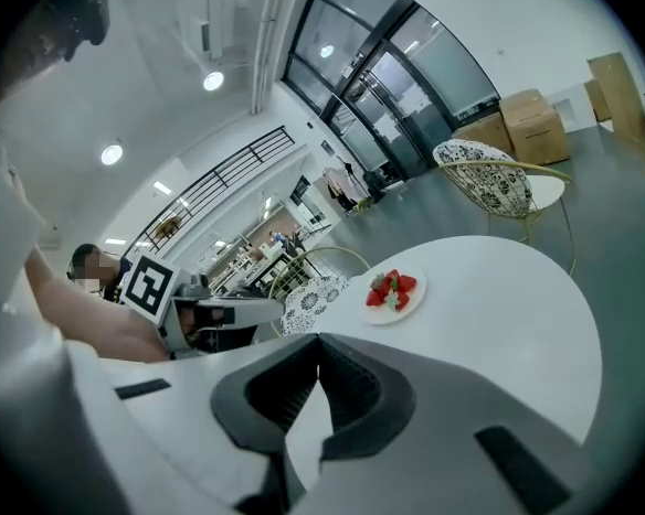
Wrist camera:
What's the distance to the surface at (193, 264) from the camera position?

Looks like 4123 mm.

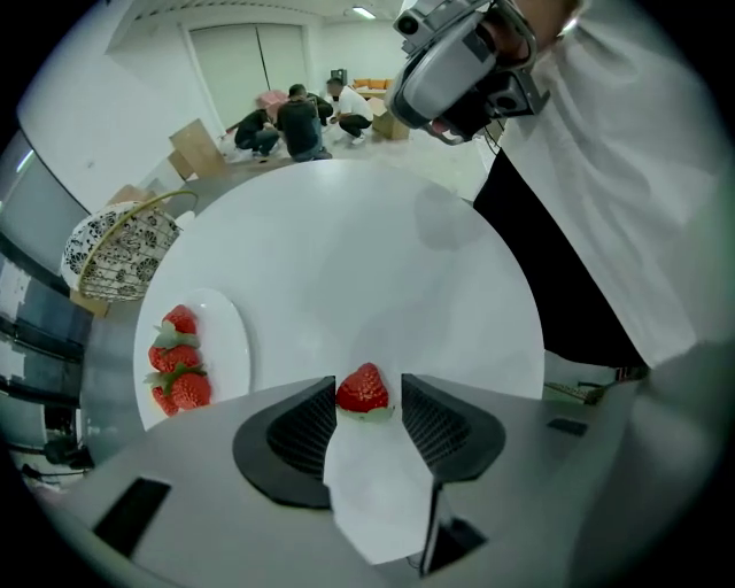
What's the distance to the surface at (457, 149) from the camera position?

Looks like 1817 mm.

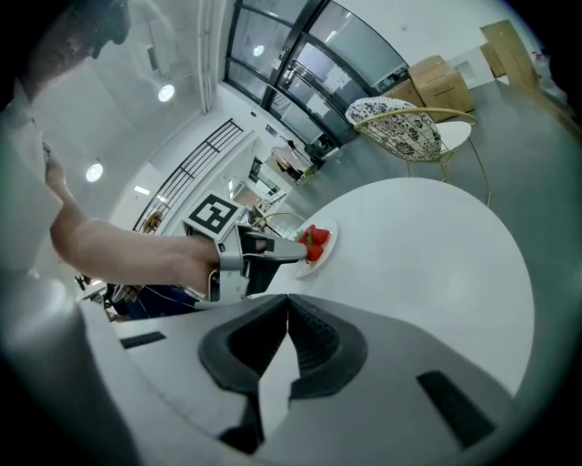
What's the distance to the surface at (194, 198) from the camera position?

Looks like 3823 mm.

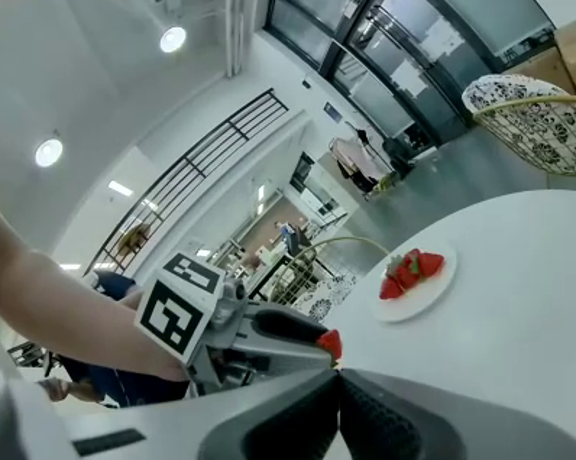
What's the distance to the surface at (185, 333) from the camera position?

Looks like 177 mm.

